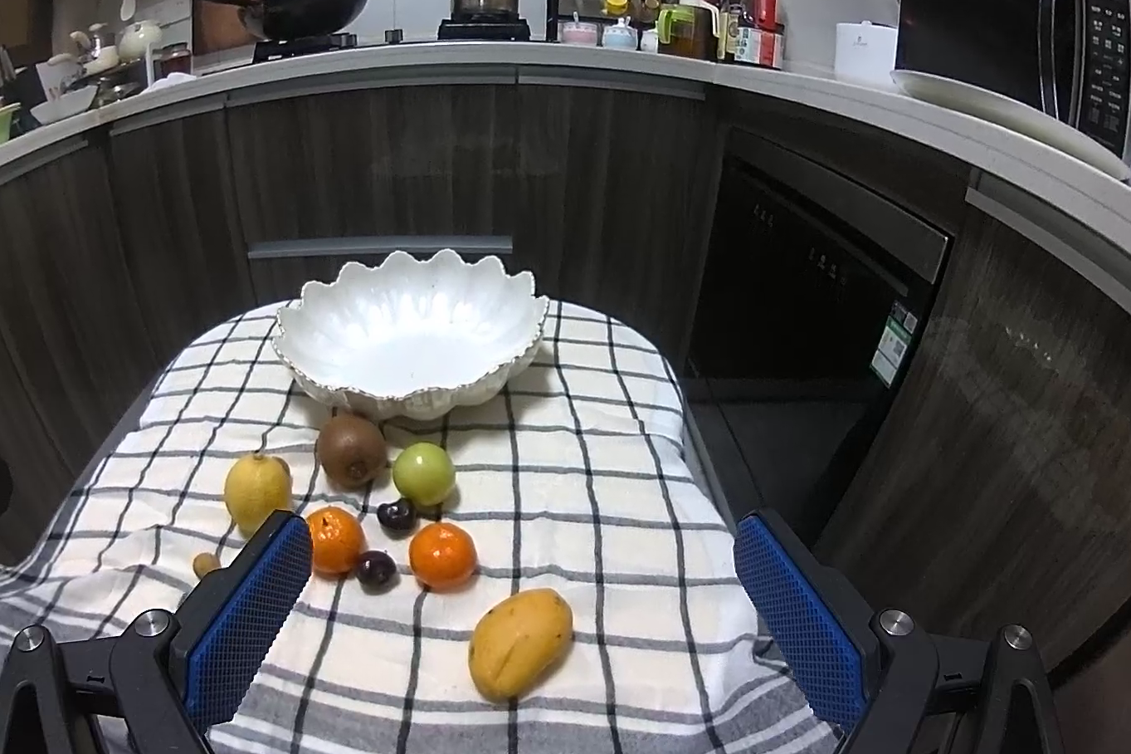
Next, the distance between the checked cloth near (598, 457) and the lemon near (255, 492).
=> Approx. 281 millimeters.
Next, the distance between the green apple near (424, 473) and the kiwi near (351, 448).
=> Approx. 63 millimeters.
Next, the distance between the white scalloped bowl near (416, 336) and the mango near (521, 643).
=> Approx. 398 millimeters.
